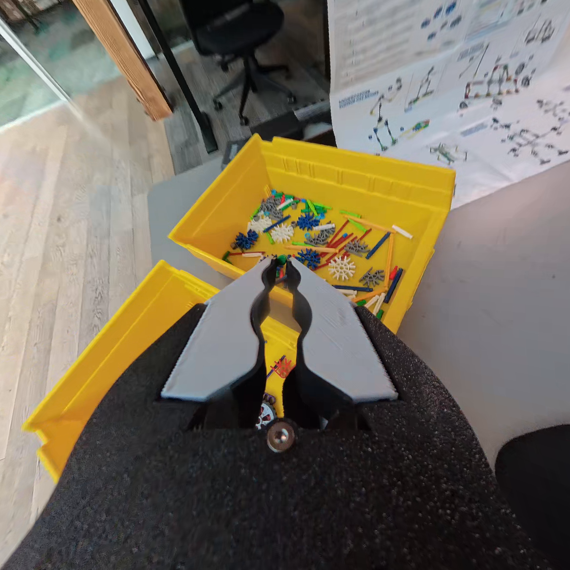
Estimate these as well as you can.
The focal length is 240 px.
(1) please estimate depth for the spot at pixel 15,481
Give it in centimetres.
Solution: 99.4 centimetres, roughly.
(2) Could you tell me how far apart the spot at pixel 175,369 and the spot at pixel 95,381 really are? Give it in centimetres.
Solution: The distance is about 29.0 centimetres.
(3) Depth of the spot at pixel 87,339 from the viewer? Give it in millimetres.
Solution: Depth: 1224 millimetres.
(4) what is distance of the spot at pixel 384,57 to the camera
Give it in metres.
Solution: I'd say 0.340 metres.
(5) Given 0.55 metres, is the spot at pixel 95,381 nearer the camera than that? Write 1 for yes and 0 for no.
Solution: 1
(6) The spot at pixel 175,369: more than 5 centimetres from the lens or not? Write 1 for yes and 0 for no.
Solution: 1
